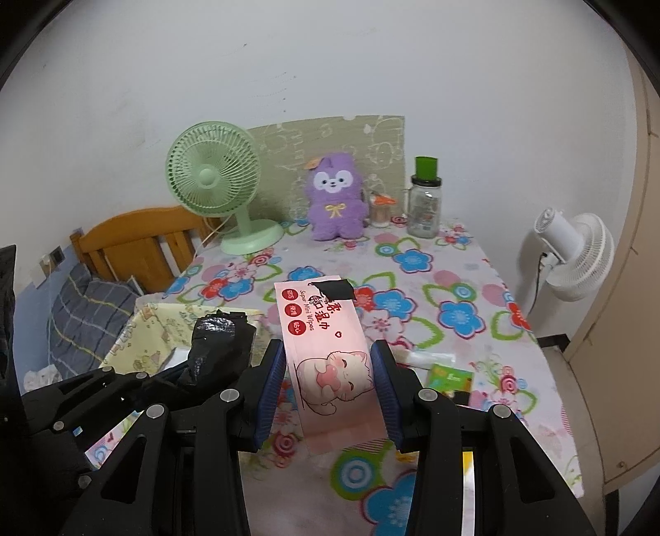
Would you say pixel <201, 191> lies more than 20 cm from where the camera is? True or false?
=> True.
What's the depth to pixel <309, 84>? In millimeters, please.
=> I'd say 494 mm.
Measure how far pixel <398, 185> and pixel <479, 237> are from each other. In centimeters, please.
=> Looks like 31.6 cm.
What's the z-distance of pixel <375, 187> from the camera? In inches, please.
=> It's 25.6 in away.
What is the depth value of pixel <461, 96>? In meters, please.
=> The camera is 0.457 m from pixel <461, 96>.
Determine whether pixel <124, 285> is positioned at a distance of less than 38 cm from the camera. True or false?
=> False.
